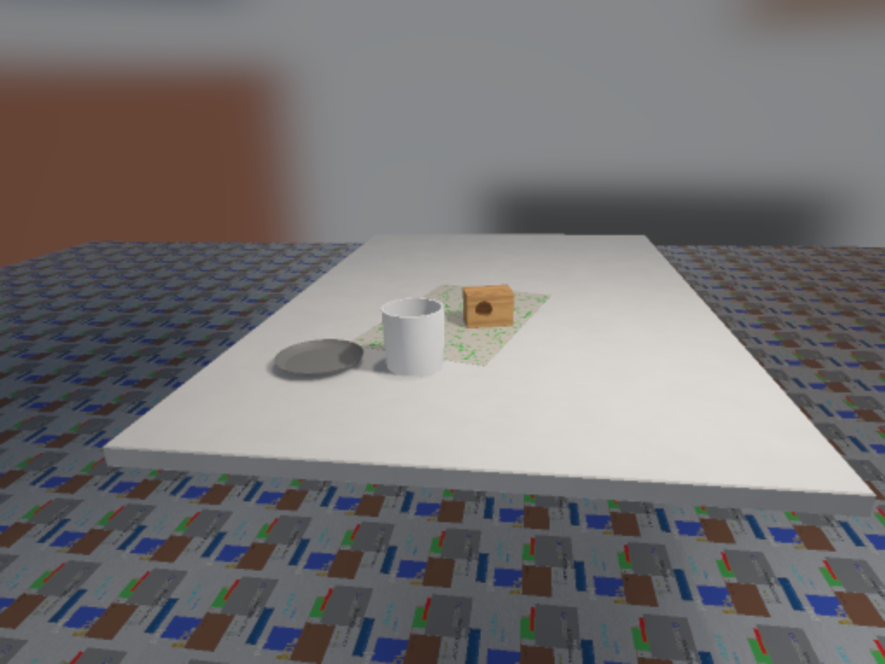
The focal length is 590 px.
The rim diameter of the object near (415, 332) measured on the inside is 90 mm.
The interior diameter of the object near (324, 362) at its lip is 139 mm.
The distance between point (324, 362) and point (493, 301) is 326 mm.
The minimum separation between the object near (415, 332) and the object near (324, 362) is 37 mm.
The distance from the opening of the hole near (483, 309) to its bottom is 23 mm.
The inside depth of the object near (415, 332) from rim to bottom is 89 mm.
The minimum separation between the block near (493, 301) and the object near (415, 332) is 136 mm.
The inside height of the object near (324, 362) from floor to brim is 11 mm.
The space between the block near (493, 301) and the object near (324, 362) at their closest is 213 mm.
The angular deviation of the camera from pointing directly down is 70 deg.
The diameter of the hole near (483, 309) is 32 mm.
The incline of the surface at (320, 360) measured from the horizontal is 1 deg.
